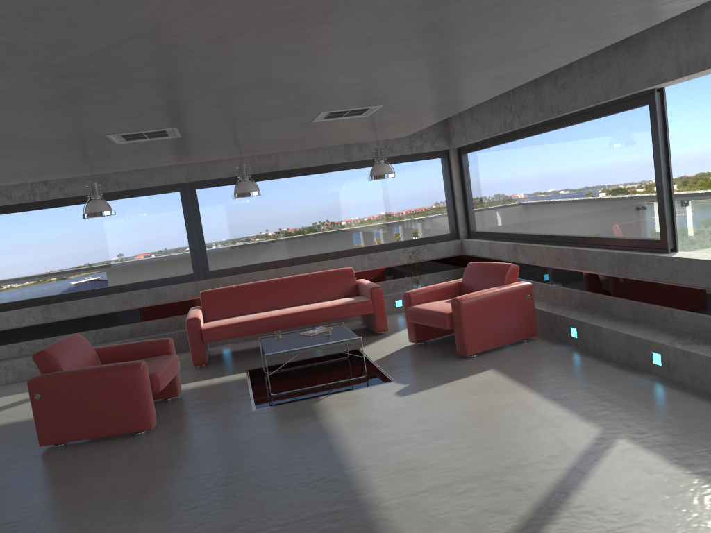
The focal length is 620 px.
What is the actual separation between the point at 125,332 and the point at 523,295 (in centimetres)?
582

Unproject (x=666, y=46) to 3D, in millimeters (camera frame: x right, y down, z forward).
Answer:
(2585, -1829, 5123)

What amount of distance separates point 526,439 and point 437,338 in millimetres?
3369

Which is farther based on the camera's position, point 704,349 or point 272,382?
point 272,382

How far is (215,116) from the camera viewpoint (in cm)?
484

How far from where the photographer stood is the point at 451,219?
10238mm

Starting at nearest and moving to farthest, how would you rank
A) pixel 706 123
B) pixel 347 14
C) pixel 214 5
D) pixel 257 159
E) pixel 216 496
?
pixel 214 5
pixel 347 14
pixel 216 496
pixel 257 159
pixel 706 123

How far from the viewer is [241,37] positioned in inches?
110

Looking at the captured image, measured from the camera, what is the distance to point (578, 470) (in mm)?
3824

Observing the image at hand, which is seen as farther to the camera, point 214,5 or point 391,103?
point 391,103

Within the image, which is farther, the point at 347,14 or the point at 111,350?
the point at 111,350

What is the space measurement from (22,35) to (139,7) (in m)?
0.51

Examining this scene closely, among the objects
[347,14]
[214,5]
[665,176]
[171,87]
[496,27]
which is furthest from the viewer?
[665,176]

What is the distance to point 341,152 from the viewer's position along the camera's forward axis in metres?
9.66

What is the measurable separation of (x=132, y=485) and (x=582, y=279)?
5015 millimetres

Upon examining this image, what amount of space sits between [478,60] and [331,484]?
2977 mm

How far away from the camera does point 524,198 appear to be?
8.28 meters

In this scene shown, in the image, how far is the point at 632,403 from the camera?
4757 mm

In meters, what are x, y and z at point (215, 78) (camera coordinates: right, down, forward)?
(-0.80, -1.08, 3.52)

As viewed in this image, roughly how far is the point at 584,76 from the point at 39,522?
6142 millimetres

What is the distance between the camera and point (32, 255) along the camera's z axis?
895 cm

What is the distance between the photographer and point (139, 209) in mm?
9226

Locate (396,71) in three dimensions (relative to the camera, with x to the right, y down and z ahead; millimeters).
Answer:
(271, -1284, 4046)
